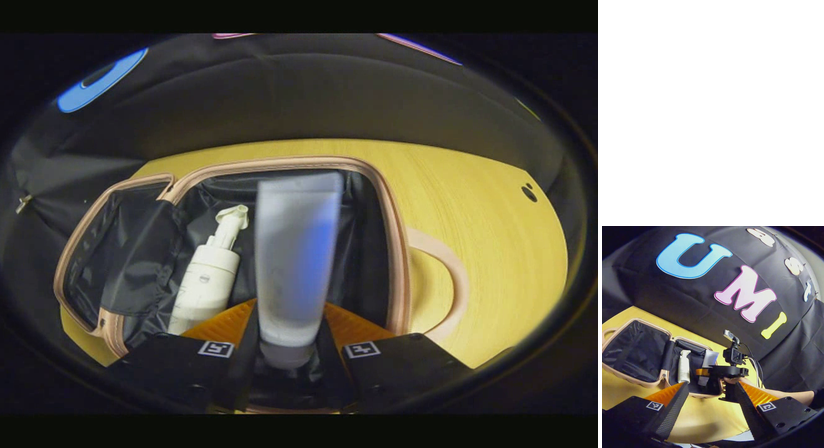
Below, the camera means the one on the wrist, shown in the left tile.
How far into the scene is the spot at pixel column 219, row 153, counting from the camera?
About 0.365 m.
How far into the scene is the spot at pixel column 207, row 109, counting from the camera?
About 0.267 m.
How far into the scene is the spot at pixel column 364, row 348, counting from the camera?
About 0.062 m.
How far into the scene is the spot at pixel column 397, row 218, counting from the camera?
About 0.134 m.
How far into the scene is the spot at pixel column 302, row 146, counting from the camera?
About 0.328 m.
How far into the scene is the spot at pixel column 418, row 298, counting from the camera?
About 0.148 m.
